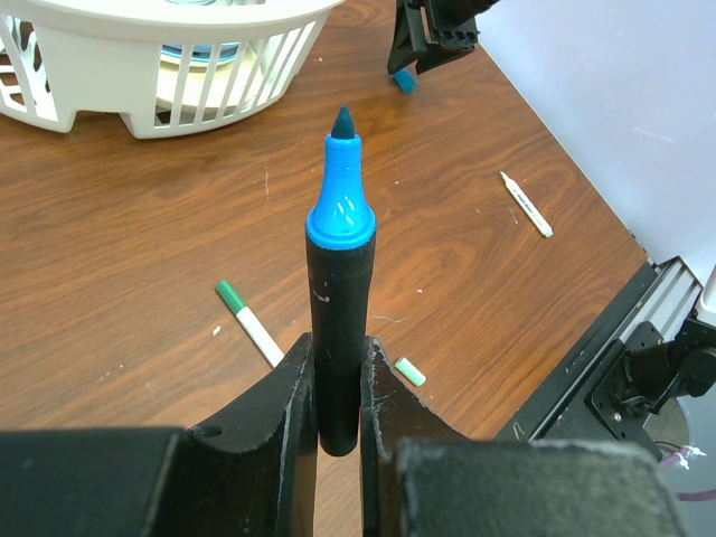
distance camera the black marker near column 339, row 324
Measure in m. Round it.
The black marker near column 339, row 324 sits about 0.11 meters away.

